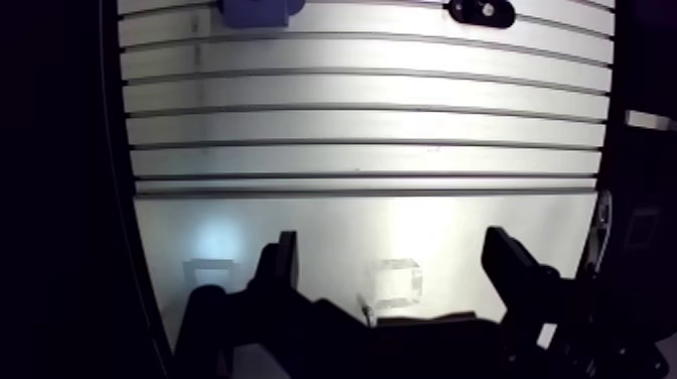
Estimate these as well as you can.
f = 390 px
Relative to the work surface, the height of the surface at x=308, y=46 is 0.0 inches.
